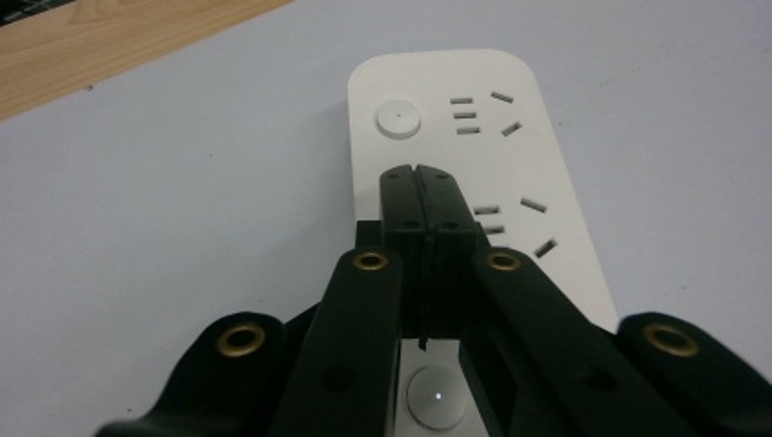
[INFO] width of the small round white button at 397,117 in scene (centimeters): 1.4
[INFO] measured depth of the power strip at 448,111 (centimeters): 13.8
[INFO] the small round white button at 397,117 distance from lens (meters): 0.136
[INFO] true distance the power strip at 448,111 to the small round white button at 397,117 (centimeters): 1.8
